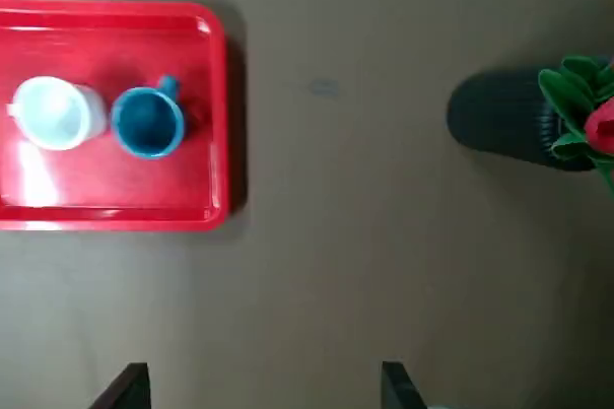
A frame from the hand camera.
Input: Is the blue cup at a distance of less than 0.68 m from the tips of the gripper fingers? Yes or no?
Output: yes
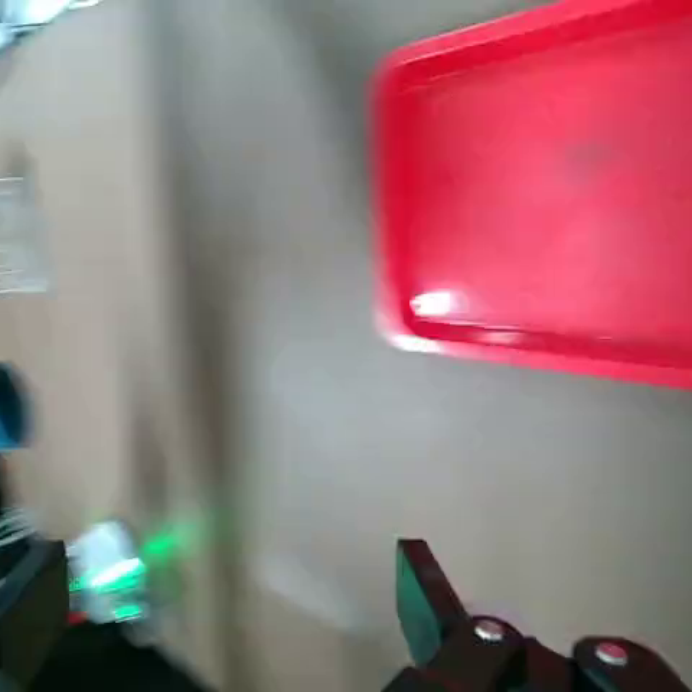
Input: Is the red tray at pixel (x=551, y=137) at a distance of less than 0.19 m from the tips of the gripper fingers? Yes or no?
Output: no
